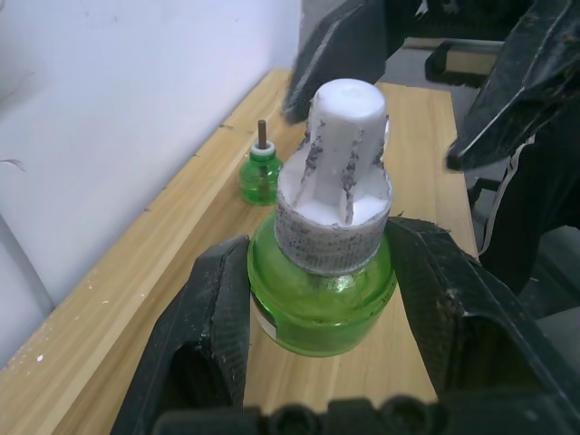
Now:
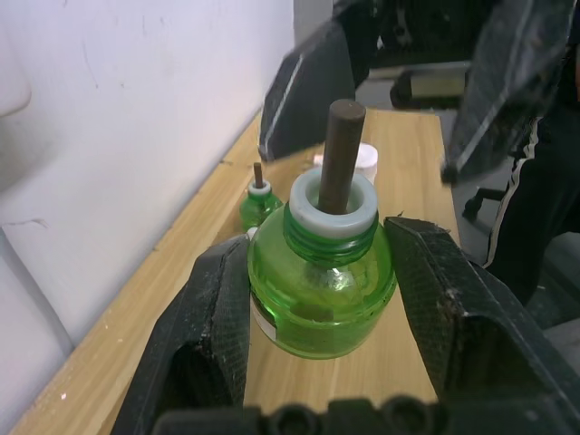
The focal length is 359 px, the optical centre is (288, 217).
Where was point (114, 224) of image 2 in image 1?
[103, 178]
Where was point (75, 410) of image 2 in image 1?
[52, 374]
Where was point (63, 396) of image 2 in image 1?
[40, 358]
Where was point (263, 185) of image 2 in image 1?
[266, 146]
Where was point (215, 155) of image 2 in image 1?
[215, 118]
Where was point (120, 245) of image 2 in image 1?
[109, 201]
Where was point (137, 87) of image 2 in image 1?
[134, 26]
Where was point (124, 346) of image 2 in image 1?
[109, 308]
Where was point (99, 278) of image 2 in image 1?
[84, 236]
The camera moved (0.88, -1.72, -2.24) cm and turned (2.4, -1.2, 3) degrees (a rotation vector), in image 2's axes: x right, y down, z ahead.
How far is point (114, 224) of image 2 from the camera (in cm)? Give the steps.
Same point in image 1: (103, 178)
Lens distortion: small
With the camera's turn undone = (103, 178) rotated by (-2.4, 1.2, -3) degrees = (112, 203)
Parallax in y = 203 - 224 = -21 px
Pixels from centre = 203 - 217 = -14 px
Depth = (focal length * move down - pixels from centre * move ahead) / parallax = (359 * (-1.72) - (-14) * (-2.24)) / (-21) = (-617.48 - 31.36) / (-21) = -648.84 / (-21) = 30.9 cm
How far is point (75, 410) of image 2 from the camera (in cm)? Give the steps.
Same point in image 1: (52, 374)
Lens distortion: small
With the camera's turn undone = (52, 374) rotated by (-2.4, 1.2, -3) degrees = (67, 402)
Parallax in x = 67 - 75 = -8 px, too small to triangulate
Depth: about 21.9 cm
